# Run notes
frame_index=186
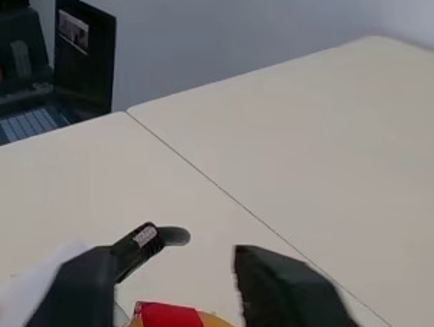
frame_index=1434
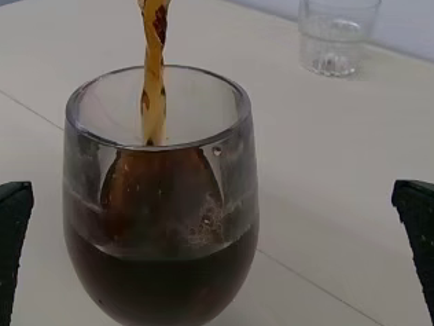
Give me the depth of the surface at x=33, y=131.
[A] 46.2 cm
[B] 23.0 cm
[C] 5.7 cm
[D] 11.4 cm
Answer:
[A] 46.2 cm
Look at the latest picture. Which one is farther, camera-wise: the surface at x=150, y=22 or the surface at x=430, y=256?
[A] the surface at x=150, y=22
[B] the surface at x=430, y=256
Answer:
[A] the surface at x=150, y=22
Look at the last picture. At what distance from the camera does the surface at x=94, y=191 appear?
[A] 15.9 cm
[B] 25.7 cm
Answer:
[A] 15.9 cm
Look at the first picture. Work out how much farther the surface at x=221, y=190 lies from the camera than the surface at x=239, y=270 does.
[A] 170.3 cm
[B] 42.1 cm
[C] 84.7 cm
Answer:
[B] 42.1 cm
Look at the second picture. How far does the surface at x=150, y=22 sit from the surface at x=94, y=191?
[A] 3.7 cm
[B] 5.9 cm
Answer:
[B] 5.9 cm
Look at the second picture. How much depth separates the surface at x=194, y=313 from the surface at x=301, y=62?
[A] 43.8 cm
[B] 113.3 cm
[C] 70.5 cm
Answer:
[A] 43.8 cm
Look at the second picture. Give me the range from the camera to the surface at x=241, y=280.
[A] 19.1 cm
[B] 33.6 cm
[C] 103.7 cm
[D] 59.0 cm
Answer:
[A] 19.1 cm
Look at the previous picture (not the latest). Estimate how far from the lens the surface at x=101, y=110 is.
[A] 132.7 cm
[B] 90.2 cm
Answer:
[B] 90.2 cm
